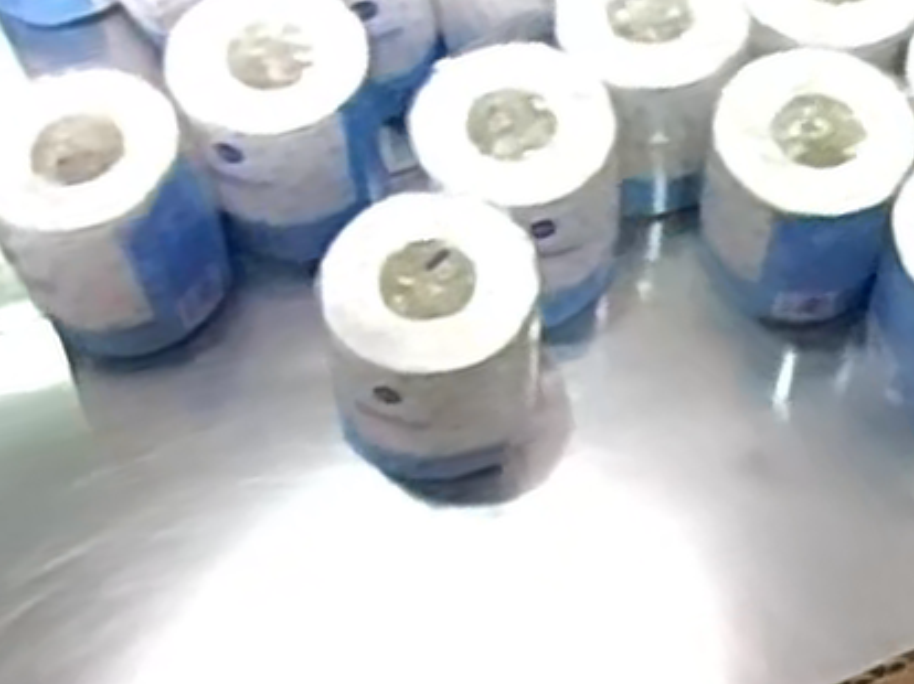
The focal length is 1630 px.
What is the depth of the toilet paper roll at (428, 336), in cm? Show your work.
Endpoints: (423, 191), (423, 481)
Real size ≈ 14.1 cm
Size in the image = 481 - 191 = 290 px
Depth = focal length · real size / size in the image = 1630 · 14.1 / 290 = 79.3 cm
